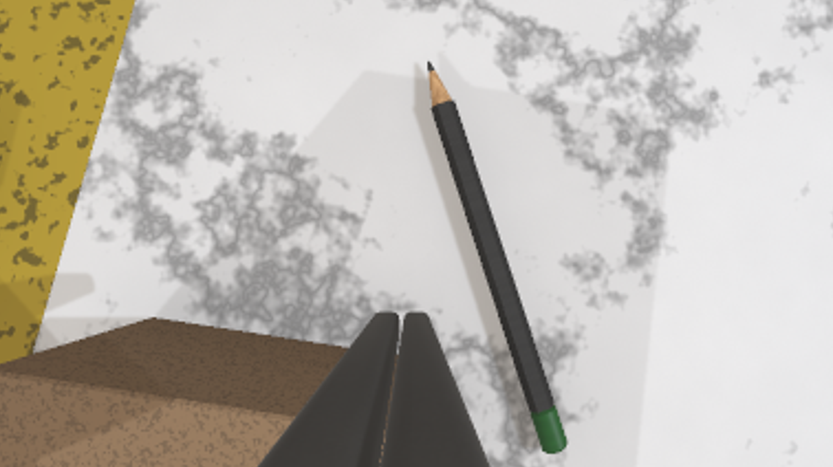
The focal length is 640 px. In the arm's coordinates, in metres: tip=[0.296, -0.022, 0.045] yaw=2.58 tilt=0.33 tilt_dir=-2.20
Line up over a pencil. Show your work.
Pencil: pixel (496, 269)
Where the gripper would land: (416, 282)
Offset right in the picture ~ 0.029 m
Offset up in the picture ~ 0.005 m
Picture right, in the arm's axes = (cos(yaw), sin(yaw)) = (cos(2.58), sin(2.58)) = (-0.846, 0.533)
Picture up, in the arm's axes = (-sin(yaw), cos(yaw)) = (-0.533, -0.846)
Move = offset right * picture right + offset up * picture up = 0.029 * (-0.846, 0.533) + 0.005 * (-0.533, -0.846) = (-0.027, 0.011) m
New position = tip + move = (0.296, -0.022) + (-0.027, 0.011) = (0.269, -0.011) m
Length of the move = sqrt((-0.027)**2 + 0.011**2) = 0.029 m
Lined up to begin with (within 0.02 m)? 0.029 >= 0.02, so no
